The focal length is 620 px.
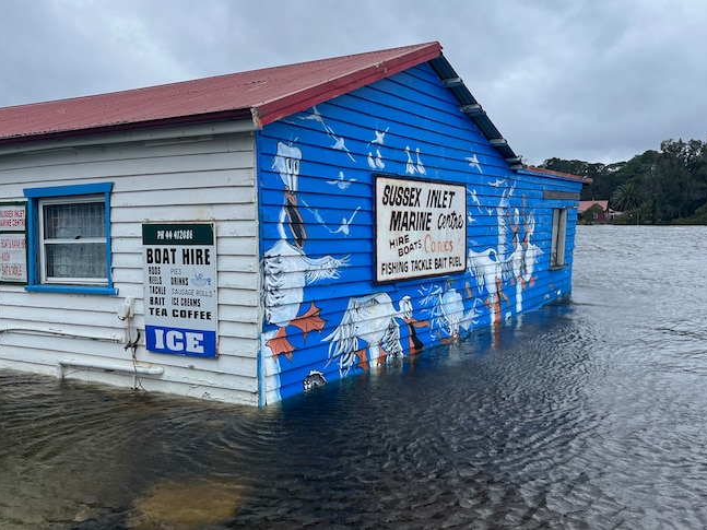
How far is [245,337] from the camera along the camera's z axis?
6212mm

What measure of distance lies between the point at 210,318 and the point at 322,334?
134cm

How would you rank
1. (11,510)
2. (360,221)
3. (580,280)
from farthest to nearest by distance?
(580,280), (360,221), (11,510)

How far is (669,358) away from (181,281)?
22.4 ft

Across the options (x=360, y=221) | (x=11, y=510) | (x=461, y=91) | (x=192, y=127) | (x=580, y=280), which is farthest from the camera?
(x=580, y=280)

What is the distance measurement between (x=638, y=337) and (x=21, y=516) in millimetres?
9625

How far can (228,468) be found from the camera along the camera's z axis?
4815 millimetres

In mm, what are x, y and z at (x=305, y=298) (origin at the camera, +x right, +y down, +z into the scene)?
(-518, 368, 6814)

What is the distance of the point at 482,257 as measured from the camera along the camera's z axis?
11013 mm

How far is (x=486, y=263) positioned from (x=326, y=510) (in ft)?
25.4

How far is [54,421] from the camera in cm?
598

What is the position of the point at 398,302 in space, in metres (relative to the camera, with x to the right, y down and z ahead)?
(0.63, 0.52, 8.67)

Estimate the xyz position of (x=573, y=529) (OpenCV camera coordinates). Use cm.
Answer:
(137, 165, 385)

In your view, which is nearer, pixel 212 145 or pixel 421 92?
pixel 212 145

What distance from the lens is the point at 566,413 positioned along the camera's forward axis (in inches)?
247

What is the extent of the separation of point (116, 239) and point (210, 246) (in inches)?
52.3

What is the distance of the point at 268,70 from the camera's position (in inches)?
403

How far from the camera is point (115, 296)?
7003mm

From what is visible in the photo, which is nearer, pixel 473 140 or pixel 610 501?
pixel 610 501

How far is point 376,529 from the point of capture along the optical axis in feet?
12.7

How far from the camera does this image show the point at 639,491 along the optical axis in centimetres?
440

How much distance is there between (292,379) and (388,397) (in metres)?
1.07

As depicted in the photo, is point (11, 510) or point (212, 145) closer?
point (11, 510)
